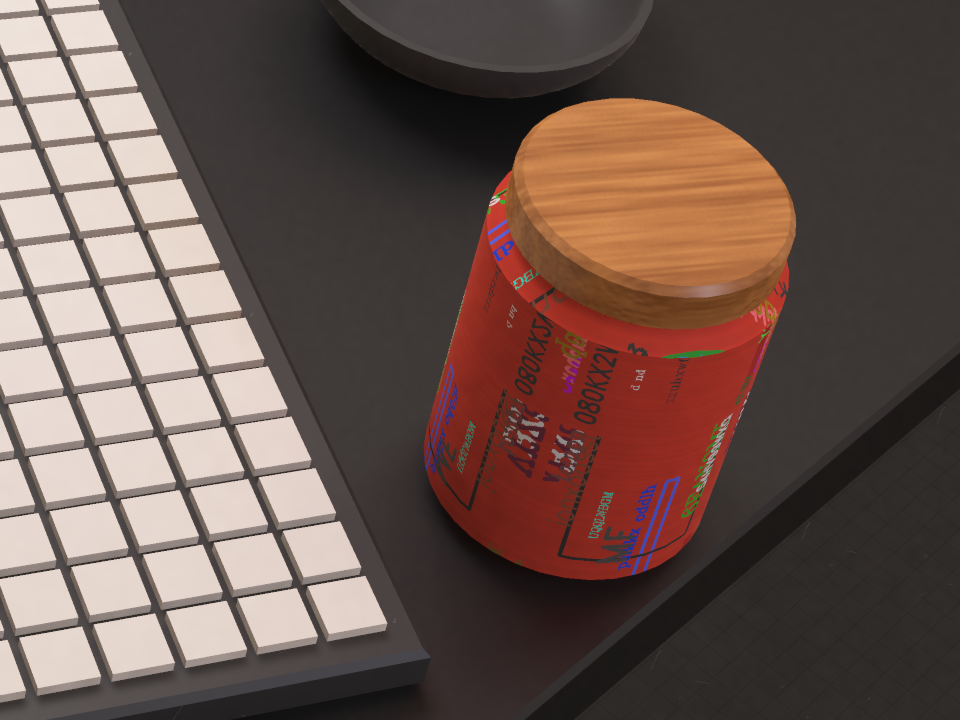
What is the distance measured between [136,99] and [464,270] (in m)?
0.109

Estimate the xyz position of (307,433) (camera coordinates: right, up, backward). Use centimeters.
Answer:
(-4.6, -2.0, -81.4)

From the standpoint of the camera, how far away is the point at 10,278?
0.828m

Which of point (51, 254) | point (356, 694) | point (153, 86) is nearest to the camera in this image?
point (356, 694)

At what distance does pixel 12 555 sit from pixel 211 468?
0.202ft

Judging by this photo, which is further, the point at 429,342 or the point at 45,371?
the point at 429,342

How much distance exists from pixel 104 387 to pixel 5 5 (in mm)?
156

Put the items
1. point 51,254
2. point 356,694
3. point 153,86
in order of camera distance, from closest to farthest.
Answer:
point 356,694 < point 51,254 < point 153,86

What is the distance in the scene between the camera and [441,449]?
810 mm

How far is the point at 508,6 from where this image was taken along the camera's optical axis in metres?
0.979

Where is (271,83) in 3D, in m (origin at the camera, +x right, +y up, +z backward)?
(-0.064, 0.085, -0.934)

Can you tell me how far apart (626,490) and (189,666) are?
0.402ft

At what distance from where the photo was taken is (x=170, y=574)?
0.765 metres

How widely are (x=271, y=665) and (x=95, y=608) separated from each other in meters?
0.046

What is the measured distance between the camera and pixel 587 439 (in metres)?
0.770

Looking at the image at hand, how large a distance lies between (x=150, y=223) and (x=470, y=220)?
0.105 m

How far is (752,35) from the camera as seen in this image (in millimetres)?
1001

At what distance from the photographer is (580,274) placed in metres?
0.741

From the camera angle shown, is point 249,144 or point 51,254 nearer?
point 51,254

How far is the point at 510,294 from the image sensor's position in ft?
2.487

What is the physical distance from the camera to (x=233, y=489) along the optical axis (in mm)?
790

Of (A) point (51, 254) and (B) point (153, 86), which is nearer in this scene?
(A) point (51, 254)

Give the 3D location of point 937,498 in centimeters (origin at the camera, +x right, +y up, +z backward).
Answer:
(33.2, -10.1, -219.7)
